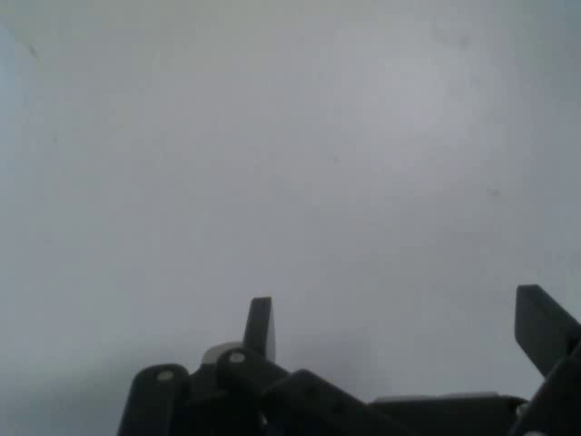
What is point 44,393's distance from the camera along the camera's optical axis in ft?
0.955

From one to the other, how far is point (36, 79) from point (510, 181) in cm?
26.5

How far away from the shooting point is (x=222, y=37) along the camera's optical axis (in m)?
0.301

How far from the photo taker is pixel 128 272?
29.6cm

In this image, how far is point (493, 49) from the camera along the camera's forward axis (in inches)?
12.36

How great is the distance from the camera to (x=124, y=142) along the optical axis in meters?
0.296

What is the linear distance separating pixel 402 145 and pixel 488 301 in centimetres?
10.0

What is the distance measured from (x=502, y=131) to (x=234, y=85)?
0.153m

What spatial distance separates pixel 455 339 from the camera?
1.017ft

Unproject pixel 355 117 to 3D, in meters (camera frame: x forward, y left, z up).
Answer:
(0.307, -0.036, 0.056)

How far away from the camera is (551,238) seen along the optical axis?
315 millimetres

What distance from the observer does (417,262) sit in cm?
30.9

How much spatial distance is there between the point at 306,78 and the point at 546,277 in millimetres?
177

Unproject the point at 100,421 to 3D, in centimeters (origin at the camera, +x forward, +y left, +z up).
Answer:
(29.4, 10.1, -10.8)

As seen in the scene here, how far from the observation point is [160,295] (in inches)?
11.68

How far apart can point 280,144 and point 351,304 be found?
0.097m

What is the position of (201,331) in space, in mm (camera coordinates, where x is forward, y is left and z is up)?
(298, 49, -62)

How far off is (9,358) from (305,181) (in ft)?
0.597
